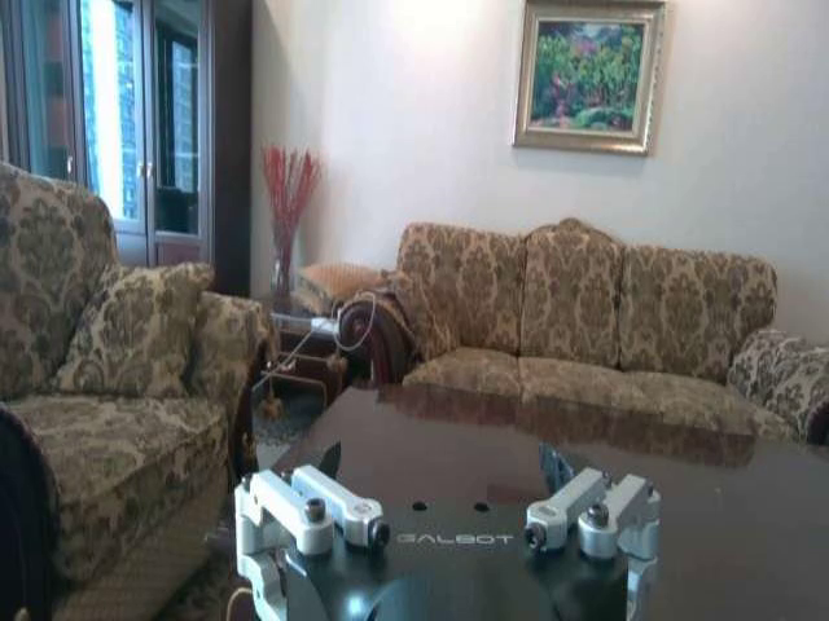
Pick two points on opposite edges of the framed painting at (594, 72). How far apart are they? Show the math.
Physical span ≈ 78.5 cm
Edge pixels: (521, 67), (657, 78)
Apparent span = √((657 - 521)² + (78 - 67)²) = 136 px
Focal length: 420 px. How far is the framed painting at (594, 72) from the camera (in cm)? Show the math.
Distance = focal length · physical span / apparent span = 420 · 78.5 / 136 = 242.4 cm
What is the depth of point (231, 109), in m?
2.73
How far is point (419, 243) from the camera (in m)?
2.52
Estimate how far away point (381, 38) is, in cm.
275.9
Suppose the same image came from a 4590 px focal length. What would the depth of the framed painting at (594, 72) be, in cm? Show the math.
Distance = focal length · physical span / apparent span = 4590 · 78.5 / 136 = 2649.4 cm
